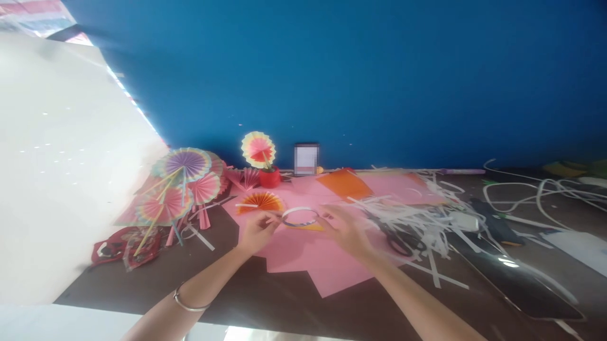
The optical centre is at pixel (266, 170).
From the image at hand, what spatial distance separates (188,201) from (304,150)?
1.304 feet

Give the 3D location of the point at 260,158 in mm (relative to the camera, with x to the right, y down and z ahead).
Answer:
(-19, -46, 442)

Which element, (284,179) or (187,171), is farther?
(284,179)

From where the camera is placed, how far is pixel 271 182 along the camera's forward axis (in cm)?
48.4

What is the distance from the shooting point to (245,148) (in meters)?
0.40

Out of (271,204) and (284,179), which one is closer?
(271,204)

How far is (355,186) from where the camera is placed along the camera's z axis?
477mm

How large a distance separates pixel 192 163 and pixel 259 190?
229 mm

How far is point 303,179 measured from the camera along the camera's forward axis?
0.53 meters

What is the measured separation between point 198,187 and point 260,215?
9.49 inches

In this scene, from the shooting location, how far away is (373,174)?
52.0 centimetres

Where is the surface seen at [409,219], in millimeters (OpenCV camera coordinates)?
(354, 163, 375)

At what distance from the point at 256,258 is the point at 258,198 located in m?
0.19

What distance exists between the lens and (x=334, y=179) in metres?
0.52

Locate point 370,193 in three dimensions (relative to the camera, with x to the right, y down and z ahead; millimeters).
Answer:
(306, 92, 448)

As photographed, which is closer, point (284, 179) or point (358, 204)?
point (358, 204)

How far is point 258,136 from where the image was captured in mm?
435

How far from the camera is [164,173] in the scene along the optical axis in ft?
1.41

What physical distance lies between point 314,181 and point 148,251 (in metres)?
0.50

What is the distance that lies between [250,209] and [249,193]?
0.239 ft

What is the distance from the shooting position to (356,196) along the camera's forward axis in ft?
1.46
